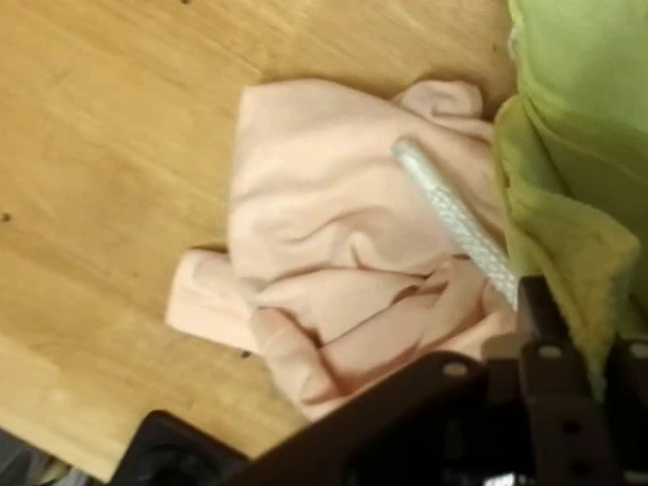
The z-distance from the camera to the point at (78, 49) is 0.368 m.
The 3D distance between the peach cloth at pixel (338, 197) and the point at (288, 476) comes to 0.233 m.
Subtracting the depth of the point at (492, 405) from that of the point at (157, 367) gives 0.320 m.
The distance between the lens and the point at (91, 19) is 0.359 m.
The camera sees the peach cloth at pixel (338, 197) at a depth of 0.322 m.
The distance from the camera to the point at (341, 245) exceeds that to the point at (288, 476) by 0.220 m.
